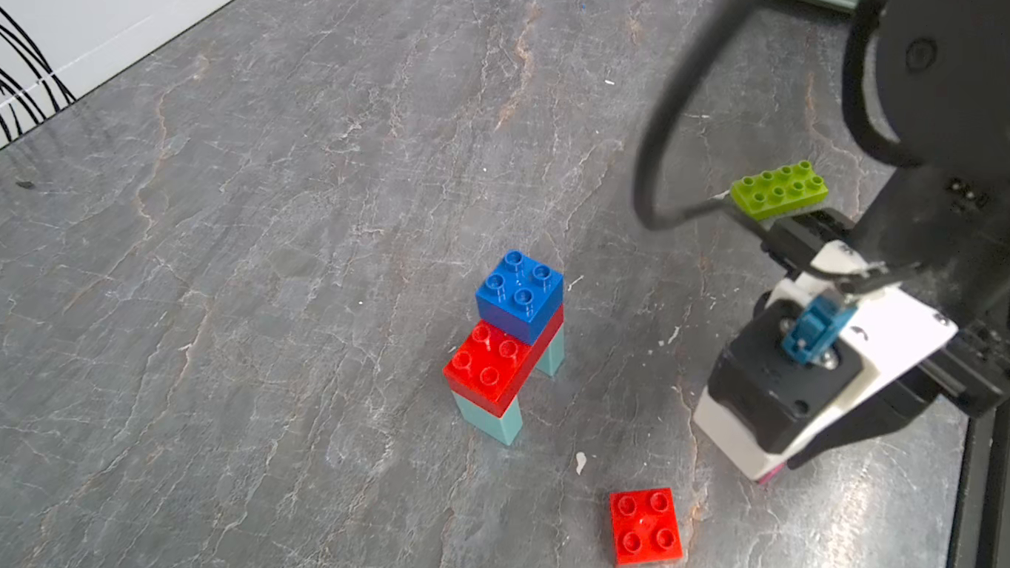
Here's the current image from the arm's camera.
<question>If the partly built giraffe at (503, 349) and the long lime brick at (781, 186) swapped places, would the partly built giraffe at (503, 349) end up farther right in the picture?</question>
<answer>Yes.</answer>
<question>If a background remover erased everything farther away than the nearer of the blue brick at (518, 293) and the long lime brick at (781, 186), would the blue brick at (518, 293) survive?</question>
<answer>Yes.</answer>
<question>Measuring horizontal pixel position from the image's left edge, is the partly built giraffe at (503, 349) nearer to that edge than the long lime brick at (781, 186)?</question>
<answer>Yes.</answer>
